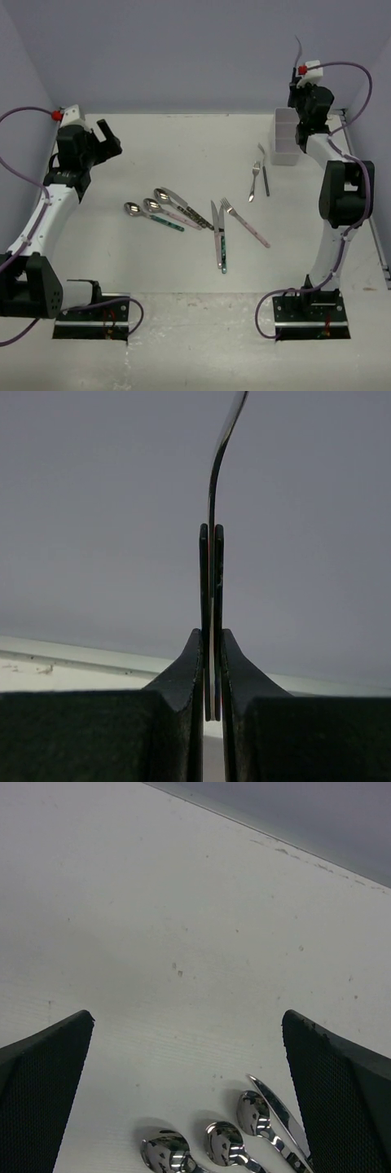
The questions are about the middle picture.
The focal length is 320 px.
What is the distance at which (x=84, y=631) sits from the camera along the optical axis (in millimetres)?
398

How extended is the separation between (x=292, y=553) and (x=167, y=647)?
7.82 inches

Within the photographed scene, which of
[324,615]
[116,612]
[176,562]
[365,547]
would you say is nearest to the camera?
[365,547]

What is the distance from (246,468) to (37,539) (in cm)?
20.1

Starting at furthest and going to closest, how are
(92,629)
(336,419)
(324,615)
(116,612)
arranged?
1. (92,629)
2. (116,612)
3. (324,615)
4. (336,419)

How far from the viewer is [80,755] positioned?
3.1cm

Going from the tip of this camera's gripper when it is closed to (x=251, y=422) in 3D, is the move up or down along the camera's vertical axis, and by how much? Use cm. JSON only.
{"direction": "up", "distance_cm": 12.7}

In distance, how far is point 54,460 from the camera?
0.245 metres

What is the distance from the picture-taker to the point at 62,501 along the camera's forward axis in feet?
0.884

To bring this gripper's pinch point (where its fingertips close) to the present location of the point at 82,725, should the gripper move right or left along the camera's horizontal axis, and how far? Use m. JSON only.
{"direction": "left", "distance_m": 0.020}

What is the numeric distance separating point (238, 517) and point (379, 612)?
181mm

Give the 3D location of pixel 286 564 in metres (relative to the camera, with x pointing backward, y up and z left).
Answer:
(-0.285, 0.019, -0.082)

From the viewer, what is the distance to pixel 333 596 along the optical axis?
0.304 meters

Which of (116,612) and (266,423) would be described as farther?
(116,612)

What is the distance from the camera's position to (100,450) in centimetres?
23.4

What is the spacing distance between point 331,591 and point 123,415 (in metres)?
0.229

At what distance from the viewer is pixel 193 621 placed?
35.8 cm

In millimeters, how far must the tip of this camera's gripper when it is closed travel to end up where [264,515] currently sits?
137

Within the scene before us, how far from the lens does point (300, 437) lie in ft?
0.680

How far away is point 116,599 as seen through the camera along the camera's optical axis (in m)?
0.348

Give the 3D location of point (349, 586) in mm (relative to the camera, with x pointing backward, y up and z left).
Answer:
(-293, 0, -146)

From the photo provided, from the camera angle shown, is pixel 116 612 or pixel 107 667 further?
pixel 107 667

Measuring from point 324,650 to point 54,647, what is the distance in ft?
1.087

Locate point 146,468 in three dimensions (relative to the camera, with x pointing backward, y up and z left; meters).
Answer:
(-0.240, 0.087, 0.036)

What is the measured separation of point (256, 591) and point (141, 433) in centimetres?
17.3

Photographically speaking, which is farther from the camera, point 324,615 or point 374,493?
point 324,615

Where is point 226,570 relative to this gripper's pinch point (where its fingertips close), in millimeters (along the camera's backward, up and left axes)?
(-151, 35, -20)
